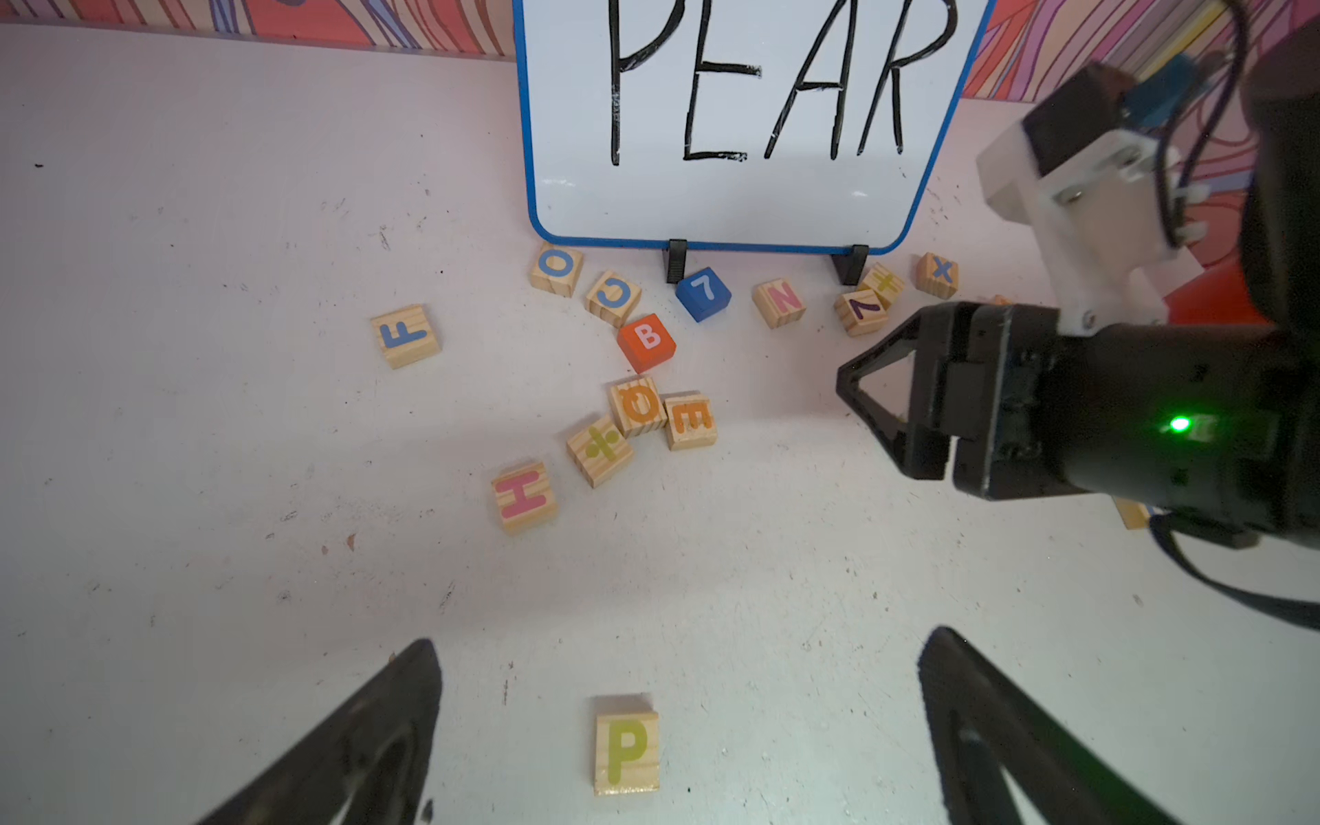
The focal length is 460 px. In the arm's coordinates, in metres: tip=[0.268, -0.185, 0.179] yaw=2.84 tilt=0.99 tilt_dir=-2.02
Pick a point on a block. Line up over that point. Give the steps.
Block: at (625, 731)
Going straight down, the gripper lands at: (592, 674)
Error right in the image ≈ 0.016 m
Error up in the image ≈ -0.022 m
Image right, in the arm's axes = (cos(yaw), sin(yaw)) = (cos(2.84), sin(2.84)) = (-0.955, 0.297)
Image up, in the arm's axes = (-sin(yaw), cos(yaw)) = (-0.297, -0.955)
Move = error right × image right + error up × image up = 0.016 × (-0.955, 0.297) + (-0.022) × (-0.297, -0.955) = (-0.009, 0.026) m
Target = tip + move = (0.268, -0.185) + (-0.009, 0.026) = (0.259, -0.159) m
Length of the move = √((-0.009)² + 0.026²) = 0.028 m
Lined up to begin with (within 0.02 m)? 0.028 ≥ 0.02, so no
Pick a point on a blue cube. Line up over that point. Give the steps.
Blue cube: at (703, 293)
Going straight down, the gripper lands at: (592, 674)
Error right in the image ≈ 0.063 m
Error up in the image ≈ 0.227 m
Image right, in the arm's axes = (cos(yaw), sin(yaw)) = (cos(2.84), sin(2.84)) = (-0.955, 0.297)
Image up, in the arm's axes = (-sin(yaw), cos(yaw)) = (-0.297, -0.955)
Move = error right × image right + error up × image up = 0.063 × (-0.955, 0.297) + 0.227 × (-0.297, -0.955) = (-0.128, -0.198) m
Target = tip + move = (0.268, -0.185) + (-0.128, -0.198) = (0.140, -0.383) m
Length of the move = √((-0.128)² + (-0.198)²) = 0.236 m
Lined up to begin with (within 0.02 m)? 0.236 ≥ 0.02, so no
